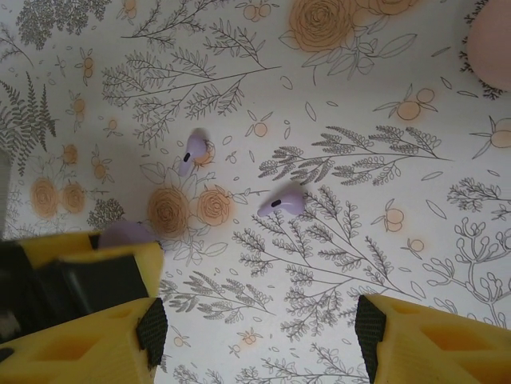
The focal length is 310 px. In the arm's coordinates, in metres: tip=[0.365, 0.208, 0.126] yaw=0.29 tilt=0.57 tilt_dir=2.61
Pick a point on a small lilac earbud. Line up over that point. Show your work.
Small lilac earbud: at (196, 146)
Spot straight below the gripper: (330, 241)
Offset right in the picture ≈ -0.088 m
Offset up in the picture ≈ 0.064 m
Picture right, in the arm's axes = (cos(yaw), sin(yaw)) = (cos(0.29), sin(0.29)) = (0.958, 0.286)
Picture up, in the arm's axes = (-sin(yaw), cos(yaw)) = (-0.286, 0.958)
Move = offset right * picture right + offset up * picture up = -0.088 * (0.958, 0.286) + 0.064 * (-0.286, 0.958) = (-0.103, 0.036) m
New position = tip + move = (0.365, 0.208) + (-0.103, 0.036) = (0.262, 0.244) m
Length of the move = sqrt((-0.103)^2 + 0.036^2) = 0.109 m
Lined up already (within 0.02 m)? 0.109 >= 0.02, so no
